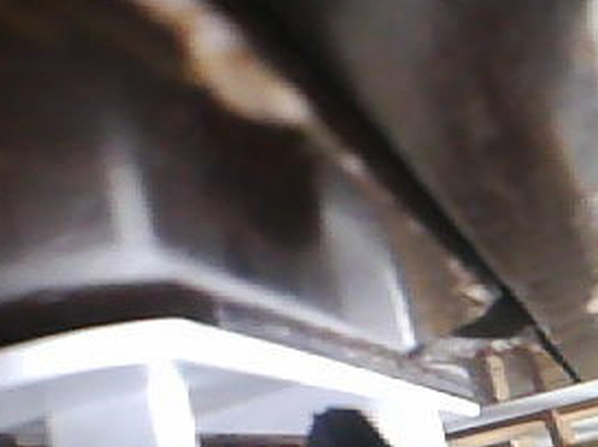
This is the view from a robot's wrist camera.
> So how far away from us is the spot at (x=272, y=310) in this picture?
~0.110 m.
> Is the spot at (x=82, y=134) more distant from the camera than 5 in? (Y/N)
N.
